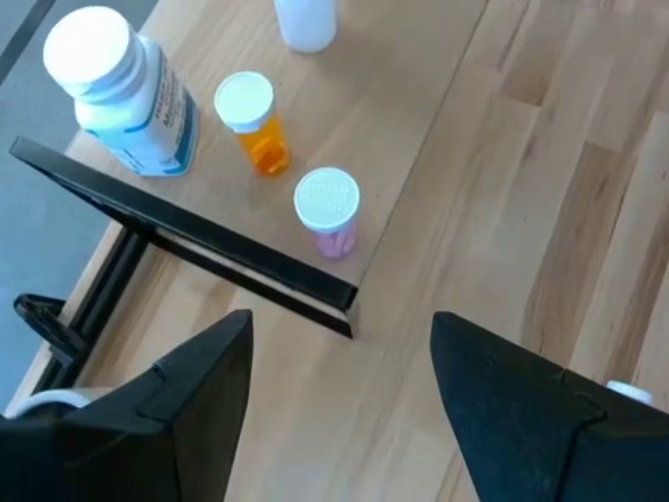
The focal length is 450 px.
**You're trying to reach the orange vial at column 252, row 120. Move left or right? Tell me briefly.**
Should be left.

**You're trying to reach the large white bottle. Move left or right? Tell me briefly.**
Should be left.

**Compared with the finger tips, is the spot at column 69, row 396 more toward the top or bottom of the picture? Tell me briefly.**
The spot at column 69, row 396 is closer to the bottom edge than the finger tips.

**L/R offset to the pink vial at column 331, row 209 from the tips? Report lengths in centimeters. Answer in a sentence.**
I'd say 0.2 cm to the left.

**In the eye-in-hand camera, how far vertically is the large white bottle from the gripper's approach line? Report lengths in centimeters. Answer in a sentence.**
You need 5.4 cm up.

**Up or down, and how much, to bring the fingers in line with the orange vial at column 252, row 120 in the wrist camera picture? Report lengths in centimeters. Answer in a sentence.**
Go 4.4 cm up.

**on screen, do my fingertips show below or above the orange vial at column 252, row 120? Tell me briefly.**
In the photo, the fingertips are below the orange vial at column 252, row 120.

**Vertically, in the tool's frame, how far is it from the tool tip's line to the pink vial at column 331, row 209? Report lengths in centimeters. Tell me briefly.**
Just 1.0 cm up.

